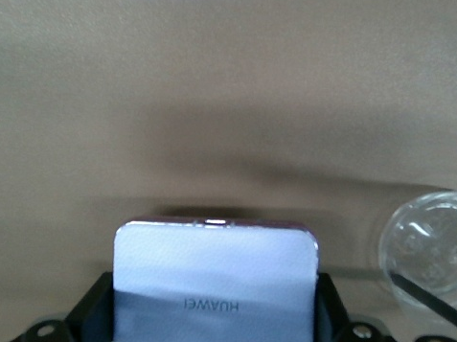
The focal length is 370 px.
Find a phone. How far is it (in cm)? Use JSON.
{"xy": [215, 293], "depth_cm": 13.5}
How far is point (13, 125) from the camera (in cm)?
15.6
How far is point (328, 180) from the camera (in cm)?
17.3
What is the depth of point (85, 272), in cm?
17.1
